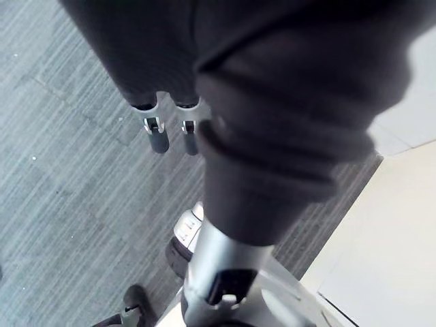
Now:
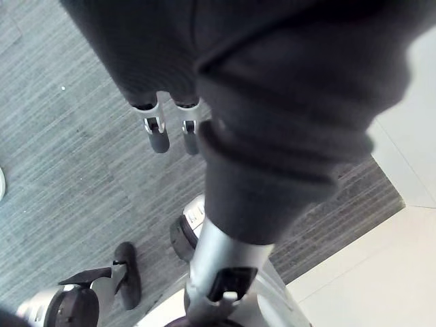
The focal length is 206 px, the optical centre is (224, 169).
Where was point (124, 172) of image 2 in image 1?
[112, 215]
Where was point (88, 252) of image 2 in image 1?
[98, 309]
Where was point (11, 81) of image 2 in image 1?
out of view
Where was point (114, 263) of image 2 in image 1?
[126, 310]
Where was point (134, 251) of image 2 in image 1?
[144, 292]
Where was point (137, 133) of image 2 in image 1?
[114, 176]
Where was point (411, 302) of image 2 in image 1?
[414, 236]
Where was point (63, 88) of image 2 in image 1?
[34, 158]
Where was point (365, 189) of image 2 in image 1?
hidden
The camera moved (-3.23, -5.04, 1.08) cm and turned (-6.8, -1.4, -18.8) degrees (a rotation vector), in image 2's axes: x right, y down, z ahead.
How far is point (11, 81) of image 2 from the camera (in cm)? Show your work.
Match in image 1: out of view, so can't triangulate
Estimated depth: about 57.5 cm
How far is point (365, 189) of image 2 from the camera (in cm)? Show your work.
Match in image 1: hidden, so can't triangulate
Estimated depth: about 55.0 cm
